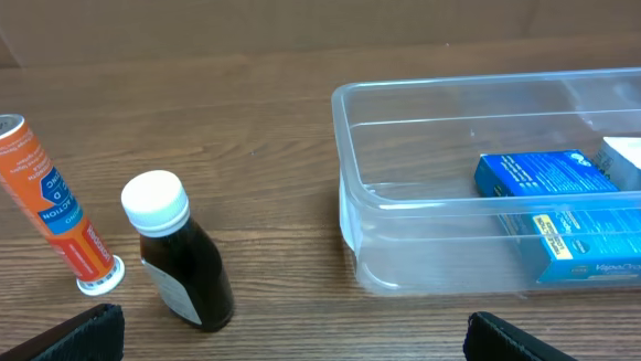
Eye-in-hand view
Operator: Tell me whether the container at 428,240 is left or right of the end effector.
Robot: Right!
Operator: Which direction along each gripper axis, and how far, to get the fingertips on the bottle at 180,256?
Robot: You'd move 59 mm left, 39 mm down and 86 mm forward.
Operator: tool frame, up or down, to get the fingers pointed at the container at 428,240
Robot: Move the gripper down.
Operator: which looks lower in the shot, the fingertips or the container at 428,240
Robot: The fingertips are lower in the shot.
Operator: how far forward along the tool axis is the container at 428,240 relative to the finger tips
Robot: 103 mm or so.
